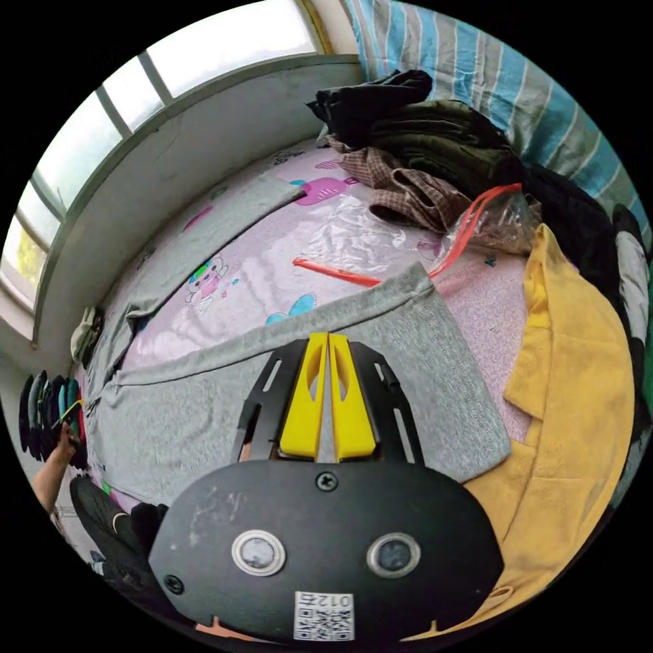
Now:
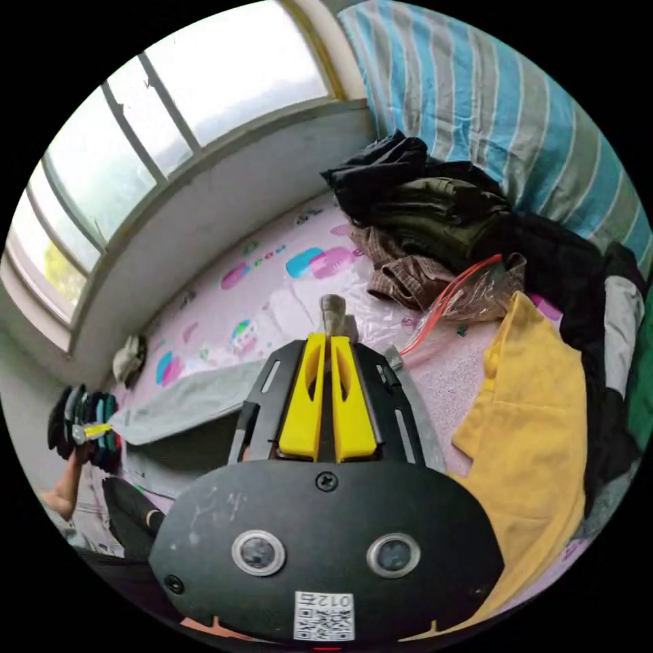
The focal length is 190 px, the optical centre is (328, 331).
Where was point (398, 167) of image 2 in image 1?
[402, 90]
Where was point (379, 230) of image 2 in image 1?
[380, 149]
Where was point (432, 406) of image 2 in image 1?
[473, 349]
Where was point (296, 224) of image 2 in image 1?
[273, 165]
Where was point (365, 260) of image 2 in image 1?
[360, 186]
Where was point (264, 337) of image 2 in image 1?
[231, 273]
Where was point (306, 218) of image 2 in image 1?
[285, 159]
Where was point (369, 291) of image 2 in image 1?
[371, 208]
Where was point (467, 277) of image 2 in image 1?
[492, 198]
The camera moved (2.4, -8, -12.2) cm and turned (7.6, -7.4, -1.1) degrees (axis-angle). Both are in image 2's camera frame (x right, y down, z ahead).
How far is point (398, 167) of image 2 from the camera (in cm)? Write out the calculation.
Match in image 1: (402, 90)
Lens distortion: too large to triangulate
Estimated depth ≈ 31.0 cm
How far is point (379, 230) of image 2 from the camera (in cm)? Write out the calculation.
Match in image 1: (380, 149)
Lens distortion: too large to triangulate
Estimated depth ≈ 42.9 cm
